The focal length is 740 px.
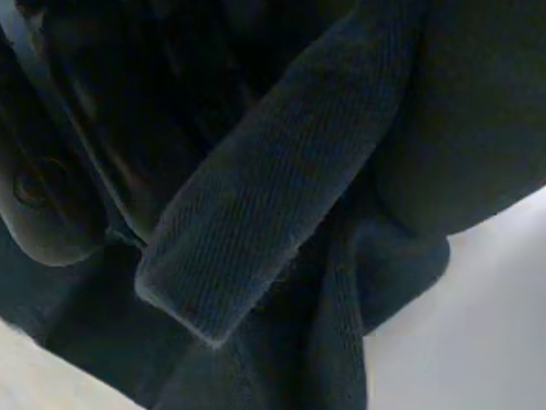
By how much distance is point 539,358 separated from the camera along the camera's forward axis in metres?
0.427

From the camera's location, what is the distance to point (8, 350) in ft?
2.101

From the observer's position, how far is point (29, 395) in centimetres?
64.4

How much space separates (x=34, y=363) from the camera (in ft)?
2.111

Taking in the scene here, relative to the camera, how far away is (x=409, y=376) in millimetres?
535

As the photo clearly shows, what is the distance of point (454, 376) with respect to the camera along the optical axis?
1.588ft
